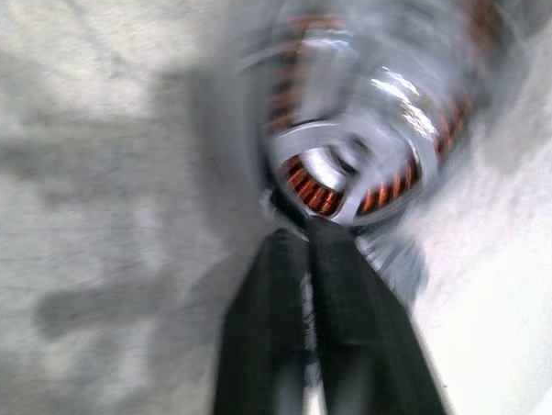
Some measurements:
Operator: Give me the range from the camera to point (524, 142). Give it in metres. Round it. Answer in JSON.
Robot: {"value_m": 0.20}
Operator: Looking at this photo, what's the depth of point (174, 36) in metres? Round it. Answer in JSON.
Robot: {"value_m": 0.09}
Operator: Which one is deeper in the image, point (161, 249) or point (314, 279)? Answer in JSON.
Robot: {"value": "point (161, 249)"}
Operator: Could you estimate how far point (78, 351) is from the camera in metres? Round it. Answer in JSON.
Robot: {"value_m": 0.10}
